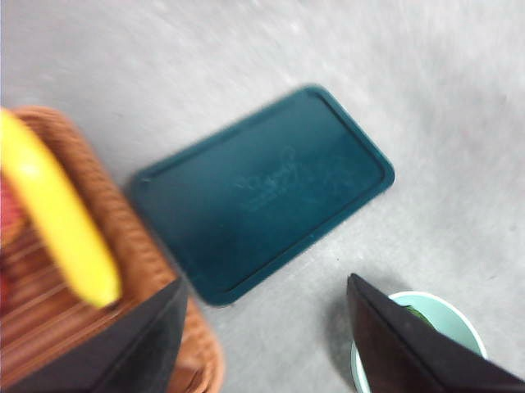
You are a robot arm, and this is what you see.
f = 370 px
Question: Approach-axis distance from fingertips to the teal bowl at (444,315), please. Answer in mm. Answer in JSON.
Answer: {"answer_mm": 179}

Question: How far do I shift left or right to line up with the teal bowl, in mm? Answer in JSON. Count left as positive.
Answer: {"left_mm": -160}

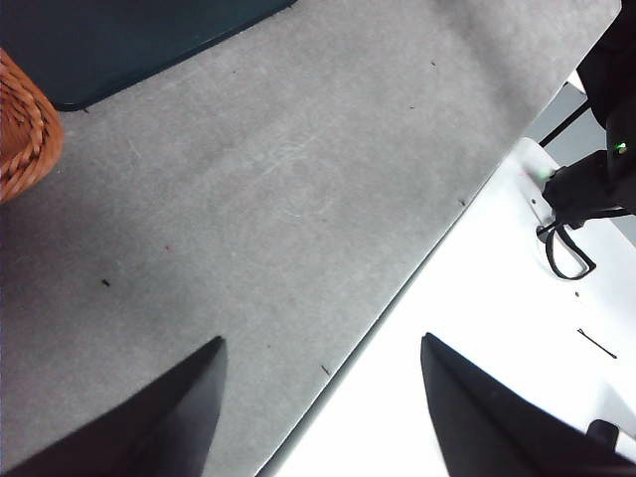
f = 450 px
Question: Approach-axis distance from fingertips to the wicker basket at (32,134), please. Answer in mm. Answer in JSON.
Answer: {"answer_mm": 134}

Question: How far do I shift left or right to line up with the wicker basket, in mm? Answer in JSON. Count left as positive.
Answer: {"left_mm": 153}

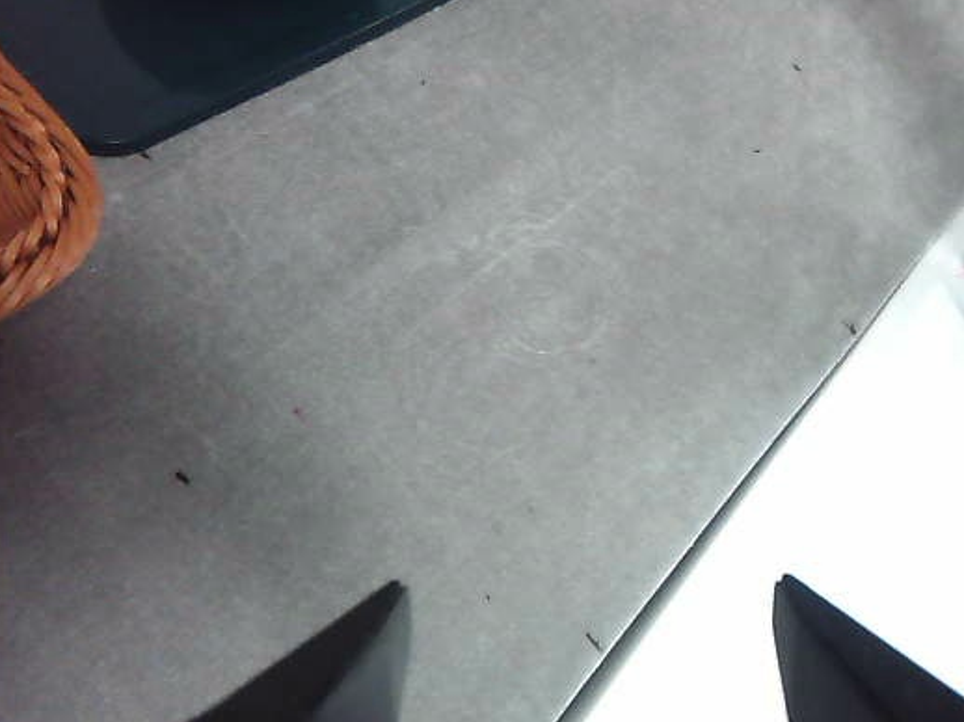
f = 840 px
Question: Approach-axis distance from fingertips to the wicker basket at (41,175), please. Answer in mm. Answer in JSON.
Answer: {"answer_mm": 137}

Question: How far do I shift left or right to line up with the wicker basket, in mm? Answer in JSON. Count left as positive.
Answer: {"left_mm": 154}

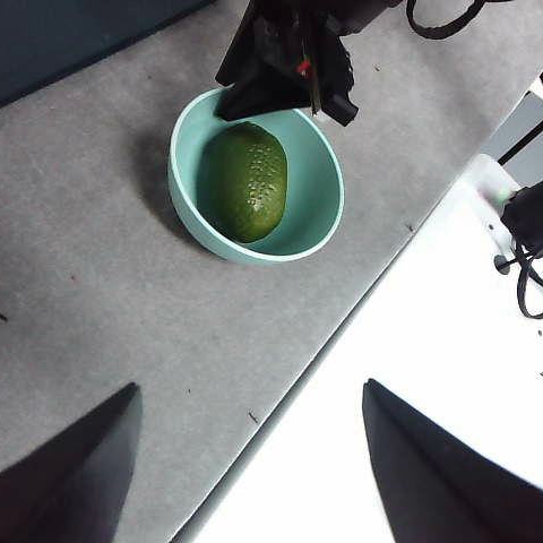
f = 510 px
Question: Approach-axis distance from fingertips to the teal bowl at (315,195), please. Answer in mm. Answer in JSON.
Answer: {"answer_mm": 253}

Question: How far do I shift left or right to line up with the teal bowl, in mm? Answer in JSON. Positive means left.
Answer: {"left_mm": -42}

